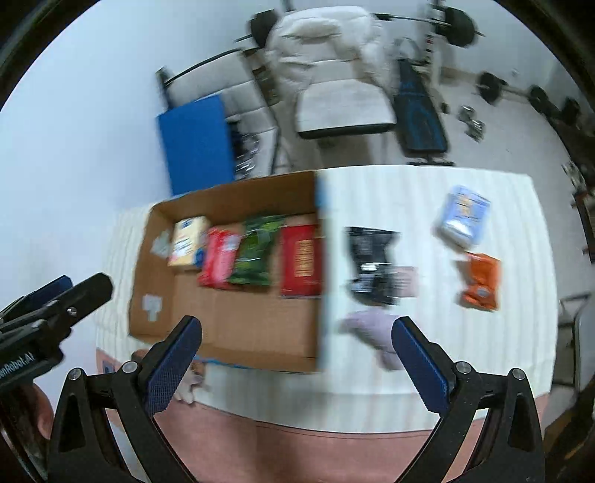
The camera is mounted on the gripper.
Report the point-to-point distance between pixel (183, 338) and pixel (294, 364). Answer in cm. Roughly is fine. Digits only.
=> 21
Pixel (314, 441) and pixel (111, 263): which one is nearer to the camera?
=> pixel (314, 441)
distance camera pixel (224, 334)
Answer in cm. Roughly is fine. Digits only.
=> 36
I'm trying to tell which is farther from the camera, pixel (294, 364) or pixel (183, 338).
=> pixel (294, 364)
